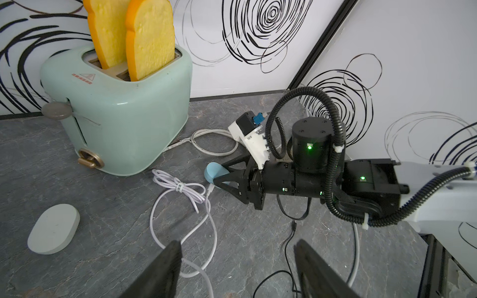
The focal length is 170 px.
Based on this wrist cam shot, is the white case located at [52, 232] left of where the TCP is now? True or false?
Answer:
True
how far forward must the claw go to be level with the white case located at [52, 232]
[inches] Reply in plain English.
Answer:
The along-axis distance from the fingertips to the white case located at [52, 232] works out to 3.6 inches.
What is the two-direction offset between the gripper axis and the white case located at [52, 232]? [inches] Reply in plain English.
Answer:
The alignment correction needed for the white case located at [52, 232] in the end effector's frame is 9.8 inches to the left and 4.2 inches down.
